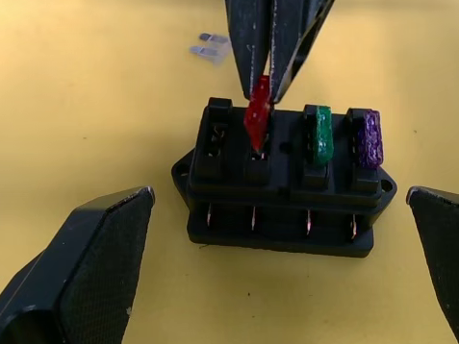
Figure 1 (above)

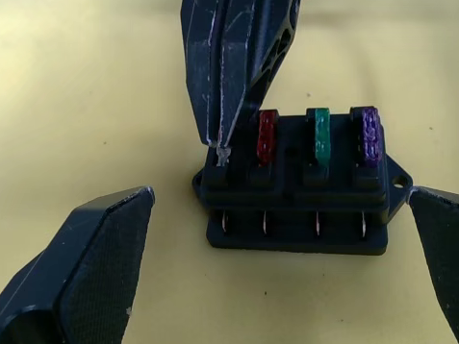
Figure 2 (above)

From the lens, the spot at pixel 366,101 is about 0.167m away.
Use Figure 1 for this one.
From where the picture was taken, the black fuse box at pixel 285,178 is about 0.113m away.
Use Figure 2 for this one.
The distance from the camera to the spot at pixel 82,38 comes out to 0.208m.
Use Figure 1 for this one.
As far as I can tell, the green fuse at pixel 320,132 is 0.111m from the camera.
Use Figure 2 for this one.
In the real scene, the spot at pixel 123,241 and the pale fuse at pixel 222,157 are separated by 0.048m, point to point.
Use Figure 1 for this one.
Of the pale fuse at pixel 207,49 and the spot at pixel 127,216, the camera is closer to the spot at pixel 127,216.
